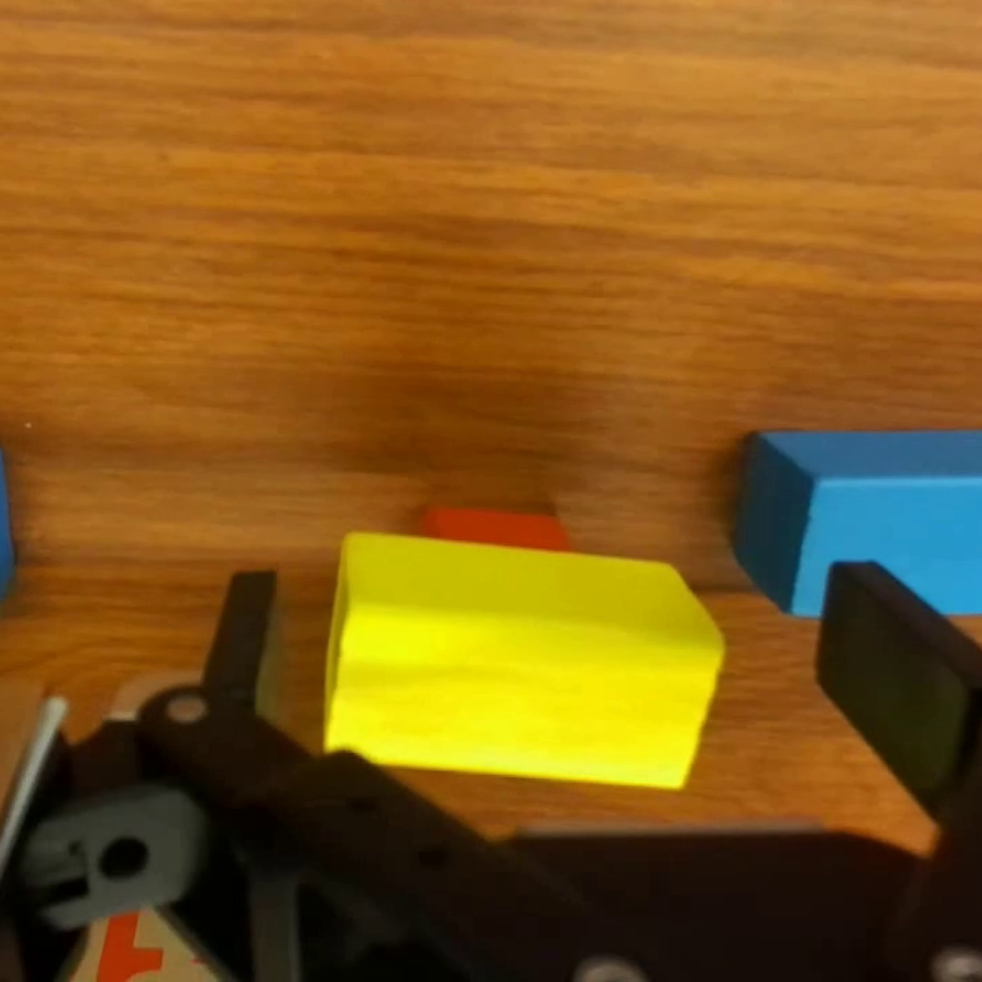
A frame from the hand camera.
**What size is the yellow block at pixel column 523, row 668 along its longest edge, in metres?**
Roughly 0.061 m at its longest.

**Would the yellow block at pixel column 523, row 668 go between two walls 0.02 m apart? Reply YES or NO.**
NO.

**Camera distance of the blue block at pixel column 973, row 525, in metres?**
Its depth is about 0.177 m.

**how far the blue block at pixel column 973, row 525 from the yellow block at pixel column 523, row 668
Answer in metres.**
0.088 m or so.

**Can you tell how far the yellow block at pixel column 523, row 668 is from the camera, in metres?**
Somewhere near 0.155 m.

